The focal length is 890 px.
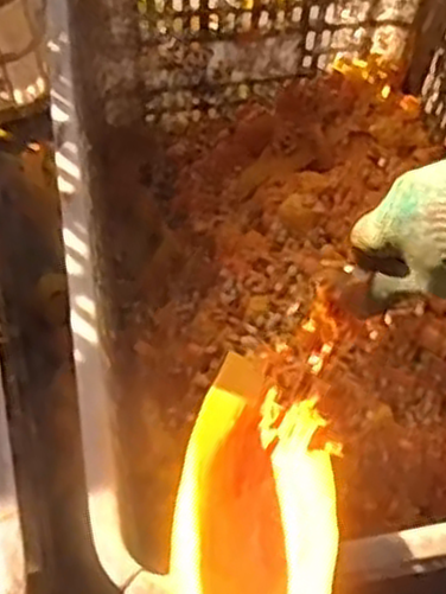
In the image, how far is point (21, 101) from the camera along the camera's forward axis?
3.080 feet

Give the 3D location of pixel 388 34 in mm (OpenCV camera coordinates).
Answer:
(163, -258, 856)

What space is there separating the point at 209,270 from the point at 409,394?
0.22 meters

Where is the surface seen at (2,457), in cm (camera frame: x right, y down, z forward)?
(-12.7, 9.2, 53.7)

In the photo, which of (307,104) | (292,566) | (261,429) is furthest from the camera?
(307,104)

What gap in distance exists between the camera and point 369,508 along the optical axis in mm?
715

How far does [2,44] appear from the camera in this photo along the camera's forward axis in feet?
2.85

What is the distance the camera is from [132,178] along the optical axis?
917 millimetres

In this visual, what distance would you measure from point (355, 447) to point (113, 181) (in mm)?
393

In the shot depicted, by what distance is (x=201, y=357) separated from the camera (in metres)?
0.74

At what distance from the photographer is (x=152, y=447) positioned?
2.353 ft

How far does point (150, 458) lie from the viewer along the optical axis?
28.10 inches

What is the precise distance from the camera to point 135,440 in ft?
2.36

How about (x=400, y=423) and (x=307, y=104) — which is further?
(x=307, y=104)

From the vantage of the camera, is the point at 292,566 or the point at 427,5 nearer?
the point at 292,566

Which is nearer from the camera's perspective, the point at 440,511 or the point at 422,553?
the point at 422,553

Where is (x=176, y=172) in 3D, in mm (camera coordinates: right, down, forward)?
(-48, -128, 914)

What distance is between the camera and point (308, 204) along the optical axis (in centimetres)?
80.7

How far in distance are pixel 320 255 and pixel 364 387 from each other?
0.14 m

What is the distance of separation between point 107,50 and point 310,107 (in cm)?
21.3

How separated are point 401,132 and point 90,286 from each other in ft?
1.27

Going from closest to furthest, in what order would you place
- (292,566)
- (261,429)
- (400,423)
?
1. (292,566)
2. (261,429)
3. (400,423)

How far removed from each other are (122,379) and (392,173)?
317mm
